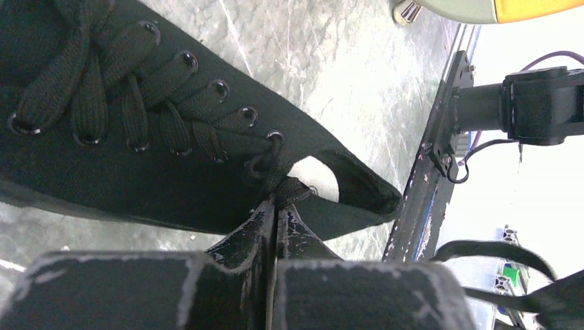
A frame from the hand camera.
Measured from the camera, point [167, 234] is 15.9 centimetres away.
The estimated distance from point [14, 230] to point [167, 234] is 6.1 centimetres.
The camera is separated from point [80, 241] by 13.3 centimetres.
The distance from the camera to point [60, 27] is 9.2 centimetres.
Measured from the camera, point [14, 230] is 11.8 centimetres away.
